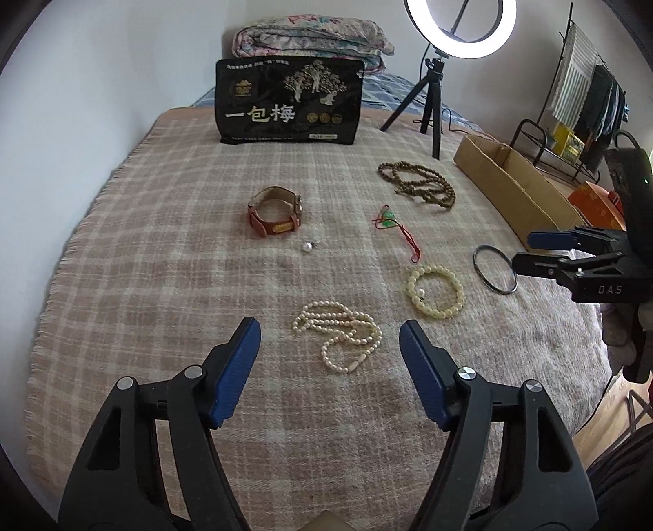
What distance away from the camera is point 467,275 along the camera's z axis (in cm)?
24.3

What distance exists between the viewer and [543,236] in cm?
19.1

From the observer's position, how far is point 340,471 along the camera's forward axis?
0.12m

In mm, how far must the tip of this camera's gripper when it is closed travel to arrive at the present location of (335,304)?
78

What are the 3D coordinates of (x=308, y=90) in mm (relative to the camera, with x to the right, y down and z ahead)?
(-29, -266, 335)

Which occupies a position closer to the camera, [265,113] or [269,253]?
[269,253]

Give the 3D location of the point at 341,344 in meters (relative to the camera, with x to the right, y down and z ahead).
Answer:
(0.011, 0.068, 0.188)

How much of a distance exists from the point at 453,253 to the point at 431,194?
98 millimetres

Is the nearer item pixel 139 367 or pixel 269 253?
pixel 139 367

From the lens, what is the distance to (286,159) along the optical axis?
1.130 feet

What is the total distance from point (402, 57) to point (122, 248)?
6.163 feet

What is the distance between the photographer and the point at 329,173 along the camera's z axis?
13.12 inches

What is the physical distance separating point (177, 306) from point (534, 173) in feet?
2.05

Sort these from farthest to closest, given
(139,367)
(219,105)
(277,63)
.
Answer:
(219,105) → (277,63) → (139,367)

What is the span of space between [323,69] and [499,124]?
222.6 cm

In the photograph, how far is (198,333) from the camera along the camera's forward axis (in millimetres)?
176

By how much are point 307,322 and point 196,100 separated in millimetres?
840

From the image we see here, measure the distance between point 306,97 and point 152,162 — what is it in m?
0.28

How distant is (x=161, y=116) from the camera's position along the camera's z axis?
429 mm

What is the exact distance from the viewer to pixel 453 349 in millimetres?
190

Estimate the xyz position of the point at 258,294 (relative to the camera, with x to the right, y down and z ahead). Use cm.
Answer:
(-5.8, 3.1, 20.6)

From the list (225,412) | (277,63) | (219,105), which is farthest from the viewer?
(219,105)

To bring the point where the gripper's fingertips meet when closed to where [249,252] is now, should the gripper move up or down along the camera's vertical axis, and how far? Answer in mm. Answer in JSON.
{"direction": "up", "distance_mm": 40}

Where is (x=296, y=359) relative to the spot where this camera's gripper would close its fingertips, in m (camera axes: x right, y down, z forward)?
(-0.022, 0.041, 0.046)

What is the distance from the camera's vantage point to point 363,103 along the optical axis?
66.8 centimetres

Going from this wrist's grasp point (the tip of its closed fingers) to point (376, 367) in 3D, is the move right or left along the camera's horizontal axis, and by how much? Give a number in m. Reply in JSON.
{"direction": "right", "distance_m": 0.038}

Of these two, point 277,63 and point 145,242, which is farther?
point 277,63
